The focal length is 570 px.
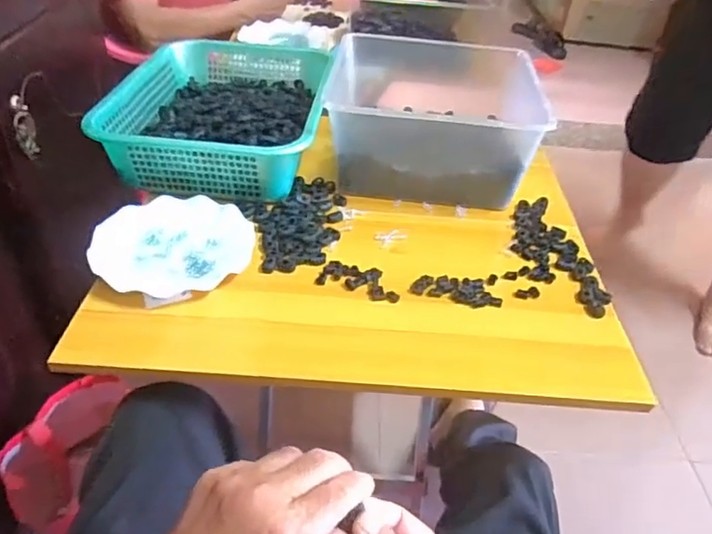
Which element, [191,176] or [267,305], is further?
[191,176]

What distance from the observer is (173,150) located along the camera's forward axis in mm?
736

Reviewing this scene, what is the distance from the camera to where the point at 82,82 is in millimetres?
923

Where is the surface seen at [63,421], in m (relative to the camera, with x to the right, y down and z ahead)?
(-0.440, 0.232, 0.853)

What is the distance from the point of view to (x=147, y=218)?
27.84 inches

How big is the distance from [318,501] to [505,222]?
1.790 ft

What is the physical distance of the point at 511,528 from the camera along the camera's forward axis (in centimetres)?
54.2

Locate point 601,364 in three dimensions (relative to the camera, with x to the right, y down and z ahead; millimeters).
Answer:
(257, 102, 595)

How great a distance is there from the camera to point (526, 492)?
0.573 meters

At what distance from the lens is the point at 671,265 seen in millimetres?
1441

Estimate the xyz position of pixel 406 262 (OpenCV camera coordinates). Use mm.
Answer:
(61, -6, 694)

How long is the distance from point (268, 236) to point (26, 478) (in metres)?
0.502

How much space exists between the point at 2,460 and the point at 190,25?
3.028 feet

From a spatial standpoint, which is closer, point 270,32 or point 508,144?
point 508,144

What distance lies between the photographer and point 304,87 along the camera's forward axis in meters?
0.983

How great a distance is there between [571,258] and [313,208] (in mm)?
340

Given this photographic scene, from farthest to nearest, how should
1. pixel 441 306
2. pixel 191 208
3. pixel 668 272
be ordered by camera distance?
pixel 668 272
pixel 191 208
pixel 441 306

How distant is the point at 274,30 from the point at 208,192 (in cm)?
67.8

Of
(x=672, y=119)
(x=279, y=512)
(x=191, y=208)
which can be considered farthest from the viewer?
(x=672, y=119)

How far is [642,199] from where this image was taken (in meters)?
1.479

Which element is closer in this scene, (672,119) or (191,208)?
(191,208)

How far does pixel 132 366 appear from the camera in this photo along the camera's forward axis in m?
0.604

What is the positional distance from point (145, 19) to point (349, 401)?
893mm
